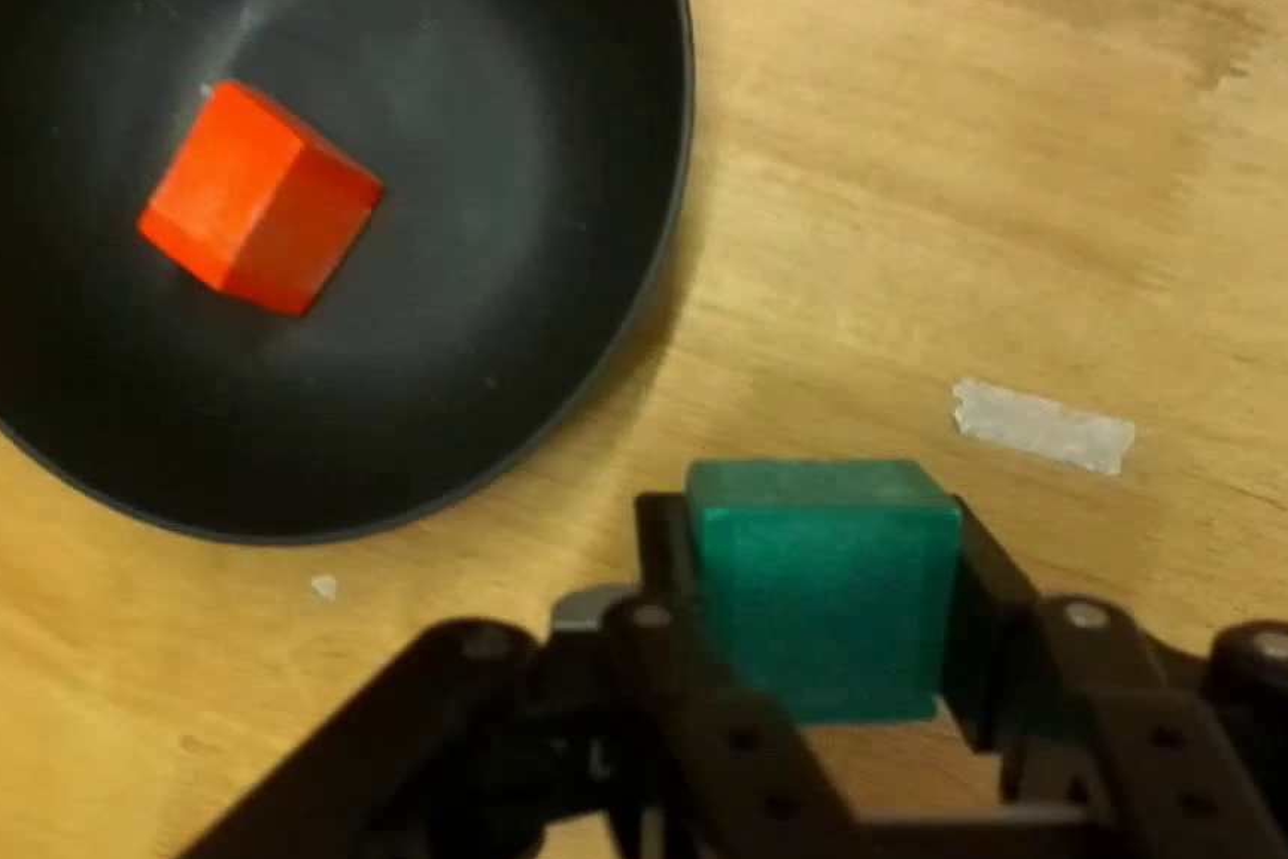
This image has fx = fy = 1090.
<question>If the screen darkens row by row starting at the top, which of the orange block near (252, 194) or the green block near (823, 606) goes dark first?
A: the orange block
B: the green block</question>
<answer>A: the orange block</answer>
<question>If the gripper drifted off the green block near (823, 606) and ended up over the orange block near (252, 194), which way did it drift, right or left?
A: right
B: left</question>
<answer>B: left</answer>
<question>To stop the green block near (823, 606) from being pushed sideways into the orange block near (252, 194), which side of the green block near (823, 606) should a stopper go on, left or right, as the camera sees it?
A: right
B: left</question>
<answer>B: left</answer>
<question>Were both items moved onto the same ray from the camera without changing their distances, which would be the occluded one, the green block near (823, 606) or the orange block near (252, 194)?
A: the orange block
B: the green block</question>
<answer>A: the orange block</answer>
